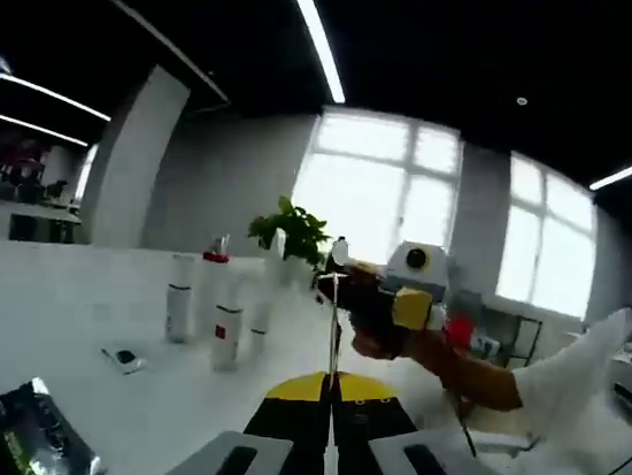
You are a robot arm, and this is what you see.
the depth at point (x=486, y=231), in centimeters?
Somewhere near 212.9 cm.
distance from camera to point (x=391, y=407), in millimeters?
69 mm.
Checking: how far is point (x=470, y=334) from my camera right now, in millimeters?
That's 1331 mm.
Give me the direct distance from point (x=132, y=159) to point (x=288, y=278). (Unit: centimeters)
My estimate is 234.5 cm.
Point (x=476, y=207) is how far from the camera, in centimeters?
The camera is 219.0 cm from point (x=476, y=207).
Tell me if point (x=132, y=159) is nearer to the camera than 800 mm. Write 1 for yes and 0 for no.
0
